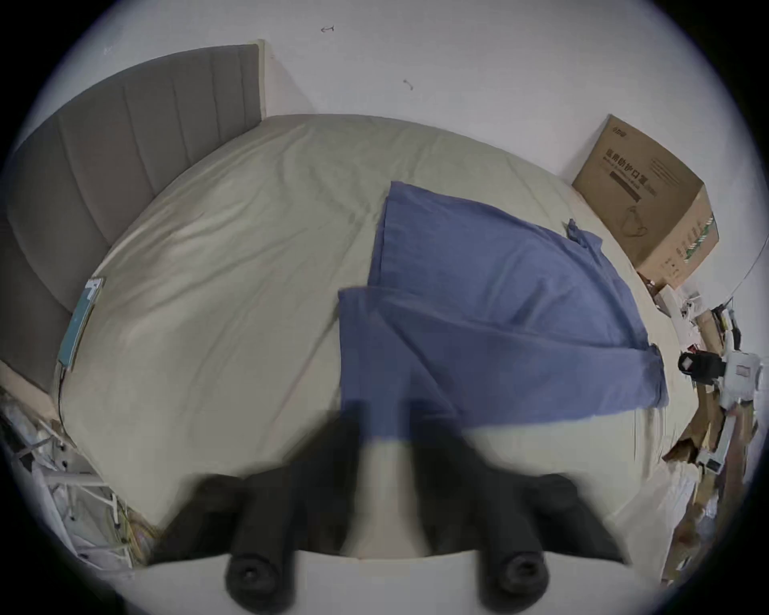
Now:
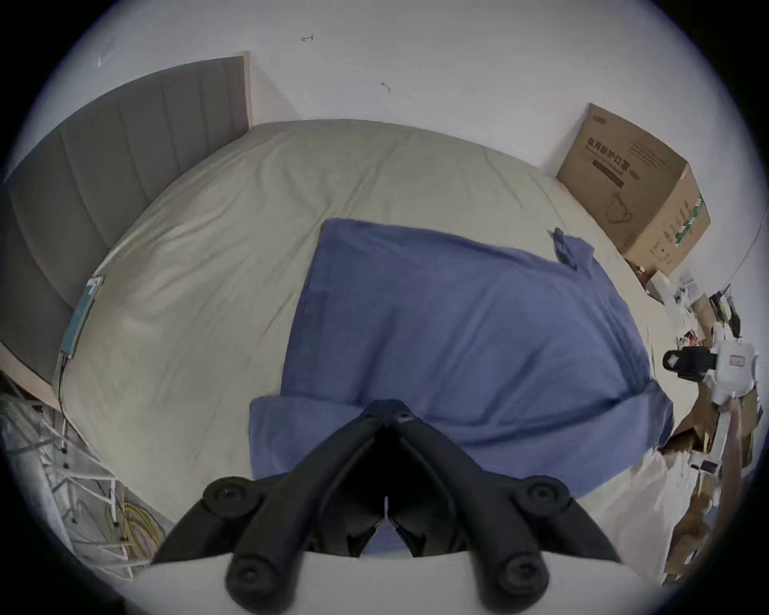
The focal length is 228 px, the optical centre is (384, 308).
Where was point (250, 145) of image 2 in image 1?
[266, 138]
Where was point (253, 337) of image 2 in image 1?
[298, 366]
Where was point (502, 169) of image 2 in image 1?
[525, 177]
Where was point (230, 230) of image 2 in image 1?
[255, 231]
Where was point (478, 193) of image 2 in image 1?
[509, 204]
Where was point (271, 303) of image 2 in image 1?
[316, 325]
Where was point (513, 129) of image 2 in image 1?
[533, 135]
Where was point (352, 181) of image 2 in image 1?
[387, 184]
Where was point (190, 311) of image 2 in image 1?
[212, 330]
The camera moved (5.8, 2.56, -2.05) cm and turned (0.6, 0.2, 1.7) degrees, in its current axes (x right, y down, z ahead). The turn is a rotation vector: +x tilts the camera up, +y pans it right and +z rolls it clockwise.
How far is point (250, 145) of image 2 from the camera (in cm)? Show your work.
In image 1: (266, 138)
Lens distortion: too large to triangulate
Depth by eye ≈ 50.7 cm
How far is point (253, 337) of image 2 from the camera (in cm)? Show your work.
In image 1: (298, 366)
Lens distortion: too large to triangulate
Depth by eye ≈ 20.4 cm
